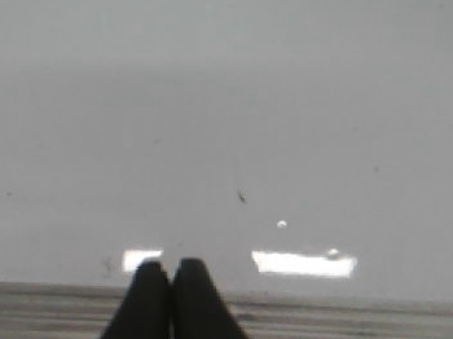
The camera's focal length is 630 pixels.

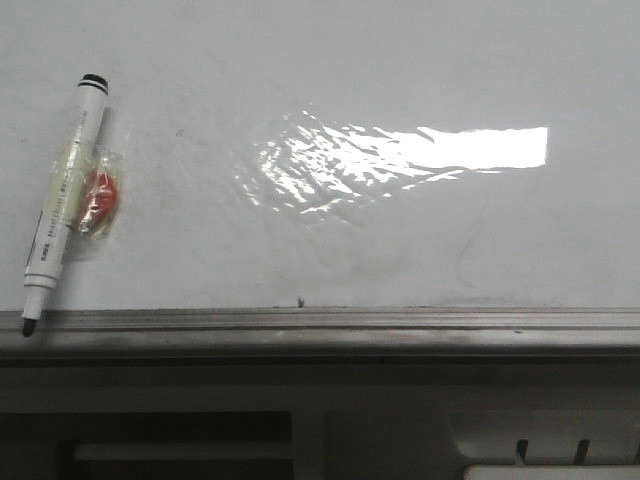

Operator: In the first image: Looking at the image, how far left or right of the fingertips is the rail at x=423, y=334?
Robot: Right: 6.4 cm
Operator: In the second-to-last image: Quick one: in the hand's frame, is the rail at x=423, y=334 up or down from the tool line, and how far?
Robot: Down: 3.2 cm
